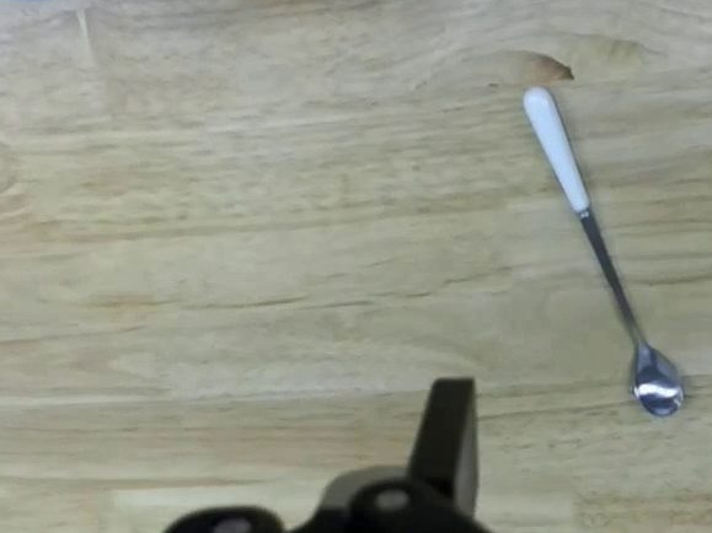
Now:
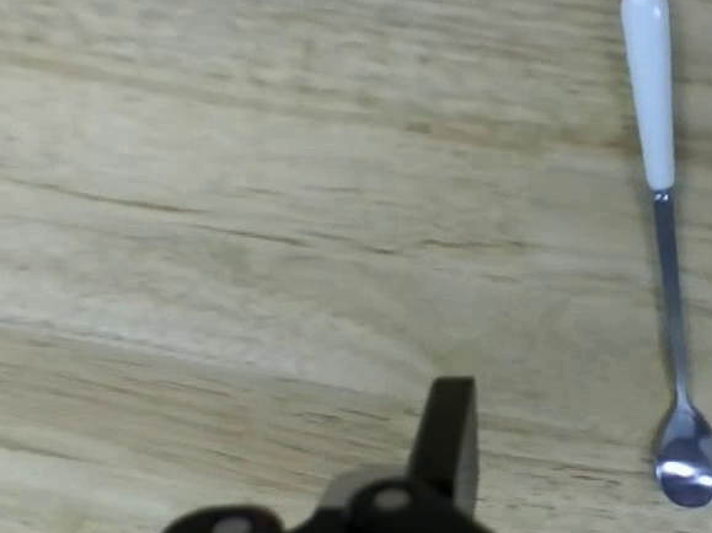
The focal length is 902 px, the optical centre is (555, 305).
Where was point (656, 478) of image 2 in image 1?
[639, 402]
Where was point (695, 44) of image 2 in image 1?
[578, 114]
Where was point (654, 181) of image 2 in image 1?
[576, 206]
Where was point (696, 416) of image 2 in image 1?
[653, 353]
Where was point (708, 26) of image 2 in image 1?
[583, 101]
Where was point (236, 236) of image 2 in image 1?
[329, 307]
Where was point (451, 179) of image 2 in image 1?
[452, 237]
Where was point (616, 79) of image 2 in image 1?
[535, 149]
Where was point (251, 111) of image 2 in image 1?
[320, 227]
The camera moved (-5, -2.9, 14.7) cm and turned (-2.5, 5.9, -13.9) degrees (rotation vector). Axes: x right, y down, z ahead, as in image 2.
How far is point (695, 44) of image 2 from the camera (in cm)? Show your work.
Same point in image 1: (578, 114)
Lens distortion: small
Corrected for the turn = (578, 114) rotated by (2.5, -5.9, 13.9) degrees = (536, 73)
Disparity in x = 536 − 695 = -159 px
Pixels from centre = 536 − 555 = -19 px
Depth = (focal length × move right − pixels from centre × move ahead) / disparity = (902 × (-5) − (-19) × 14.7) / (-159) = (-4510 − (-279.3)) / (-159) = -4230.7 / (-159) = 26.6 cm
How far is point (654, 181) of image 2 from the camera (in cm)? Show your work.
Same point in image 1: (576, 206)
Lens distortion: small
Corrected for the turn = (576, 206) rotated by (2.5, -5.9, 13.9) degrees = (512, 163)
Disparity in x = 512 − 654 = -142 px
Pixels from centre = 512 − 555 = -43 px
Depth = (focal length × move right − pixels from centre × move ahead) / disparity = (902 × (-5) − (-43) × 14.7) / (-142) = (-4510 − (-632.1)) / (-142) = -3877.9 / (-142) = 27.3 cm
